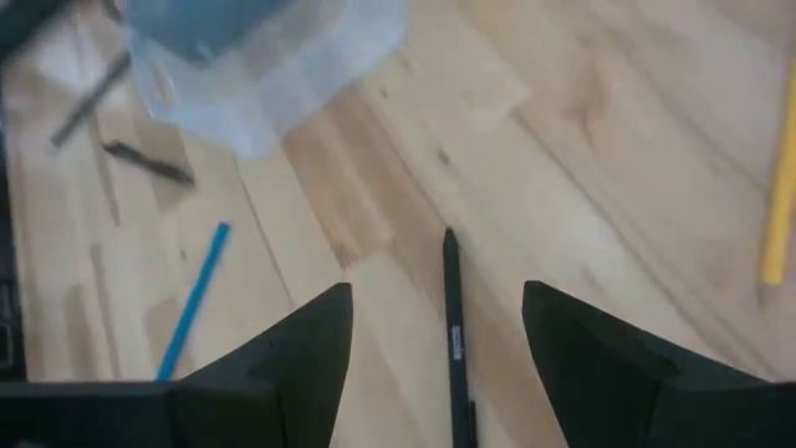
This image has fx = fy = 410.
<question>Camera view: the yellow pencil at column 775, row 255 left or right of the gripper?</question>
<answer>Looks like right.</answer>
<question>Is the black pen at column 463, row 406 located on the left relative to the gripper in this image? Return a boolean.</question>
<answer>False</answer>
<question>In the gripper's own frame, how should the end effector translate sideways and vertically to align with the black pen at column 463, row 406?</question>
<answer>It's 26 mm right and 120 mm down.</answer>
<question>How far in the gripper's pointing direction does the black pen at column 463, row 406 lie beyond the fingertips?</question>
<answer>Around 82 mm to go.</answer>
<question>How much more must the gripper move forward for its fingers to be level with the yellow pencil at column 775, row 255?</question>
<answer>About 86 mm, forward only.</answer>
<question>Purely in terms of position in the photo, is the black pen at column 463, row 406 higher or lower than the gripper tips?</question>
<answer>In the photo, the black pen at column 463, row 406 appears lower than the gripper tips.</answer>
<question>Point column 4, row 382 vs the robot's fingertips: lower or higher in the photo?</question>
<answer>In the photo, point column 4, row 382 appears lower than the robot's fingertips.</answer>
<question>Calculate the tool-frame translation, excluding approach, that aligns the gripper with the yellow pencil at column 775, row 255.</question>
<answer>It's 176 mm right and 28 mm down.</answer>
